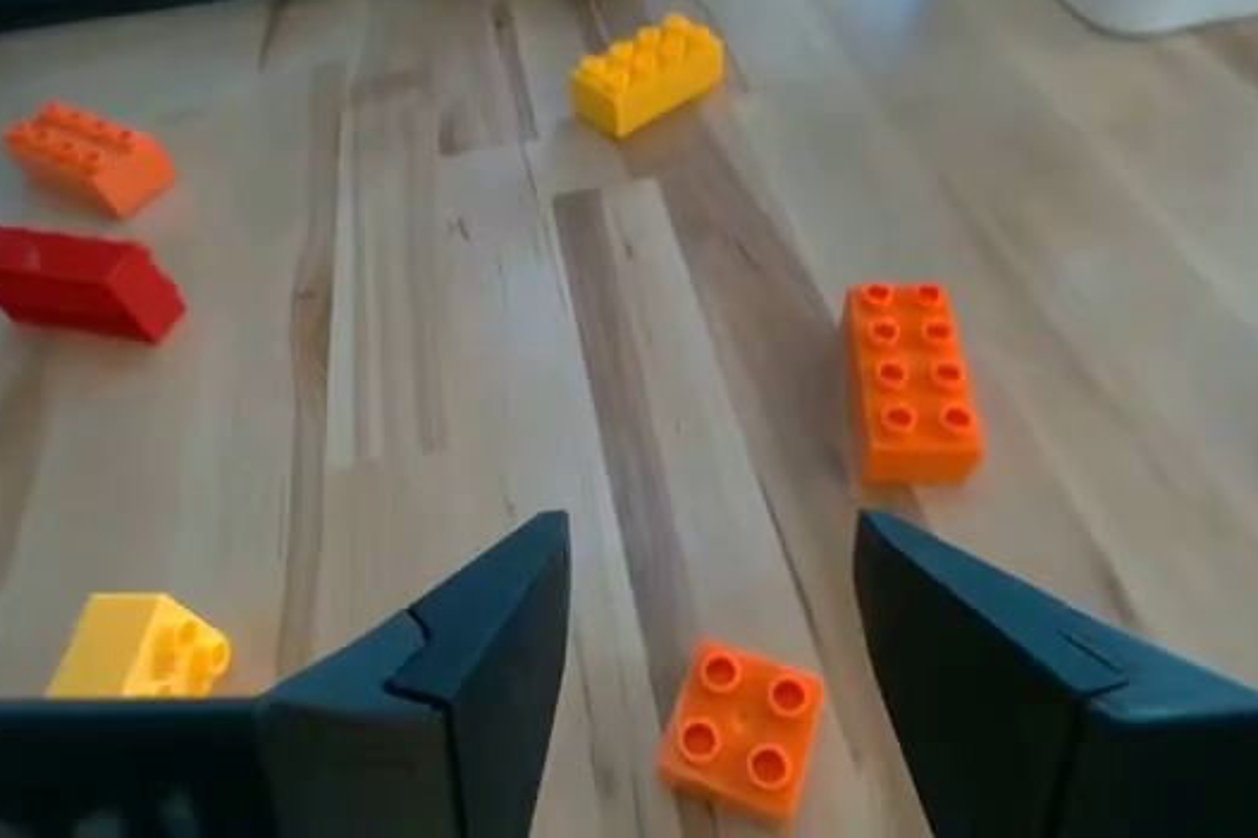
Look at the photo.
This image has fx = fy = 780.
### Is the longer orange eight-stud brick located at <915, 378> more or less of a hazard to an arm working on the right side of the view than to one on the left?
[A] less
[B] more
[B]

### A tray lid slides in from the camera's right side. Which is hidden last: the red brick located at <70, 282> or the small orange four-stud brick located at <741, 729>?
[A] the red brick
[B] the small orange four-stud brick
[A]

### If the small yellow brick located at <142, 643> had been mistakenly moved to exactly where the small orange four-stud brick located at <741, 729> is, which way would it need to go back in the image, right or left?
[A] left
[B] right
[A]

### For the red brick located at <70, 282> to be deleted by the crop, which half of the frame should be trimmed off, left or right?
[A] right
[B] left
[B]

